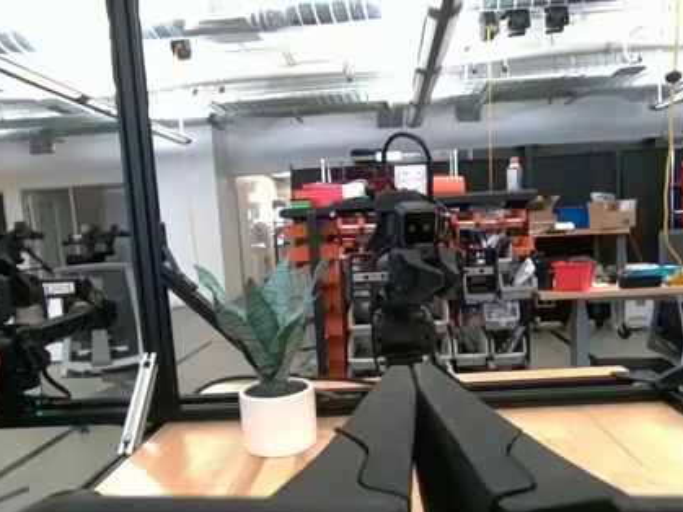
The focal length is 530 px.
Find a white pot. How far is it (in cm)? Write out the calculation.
Position in the image: (277, 418)
Endpoints: (241, 422), (315, 414)
Size in the image = sqrt((315 - 241)^2 + (422 - 414)^2) = 74 px
Actual size ≈ 9.3 cm
Distance from the camera = focal length * actual size / size in the image = 530 * 9.3 / 74 = 66.6 cm
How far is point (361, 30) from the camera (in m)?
3.940
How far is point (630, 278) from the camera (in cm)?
240.9
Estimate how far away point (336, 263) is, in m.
2.602
